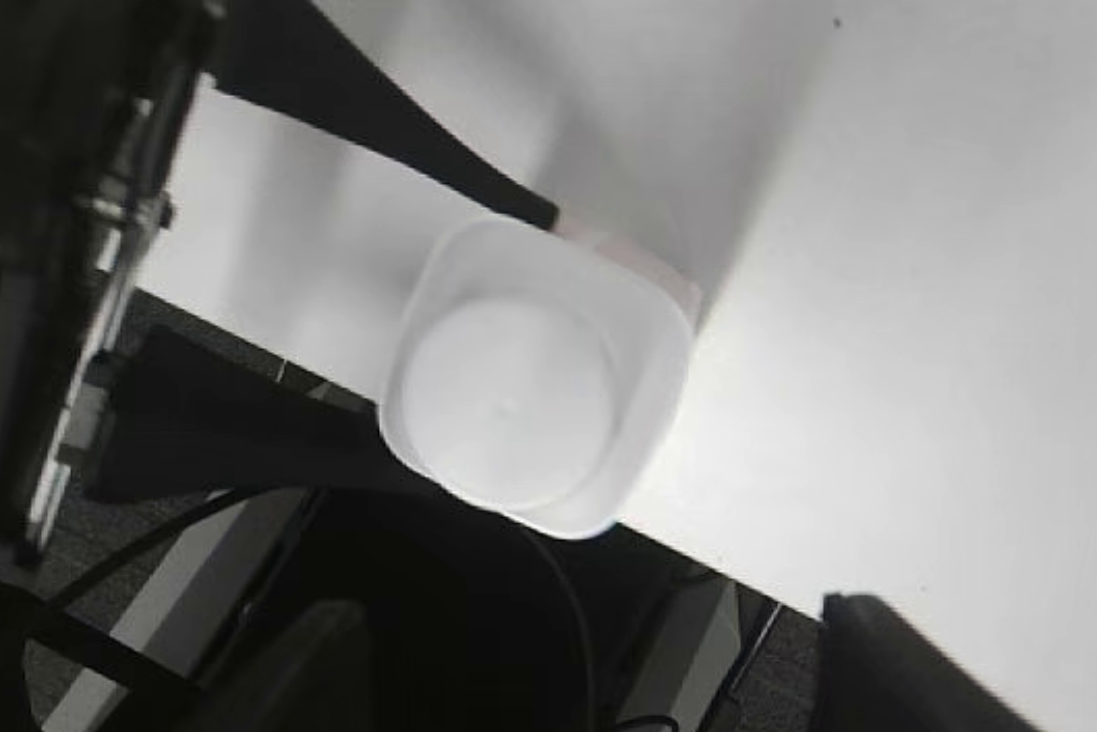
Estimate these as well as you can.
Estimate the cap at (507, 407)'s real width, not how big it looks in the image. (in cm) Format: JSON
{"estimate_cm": 6.0}

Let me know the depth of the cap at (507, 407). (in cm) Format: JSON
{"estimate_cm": 18.5}

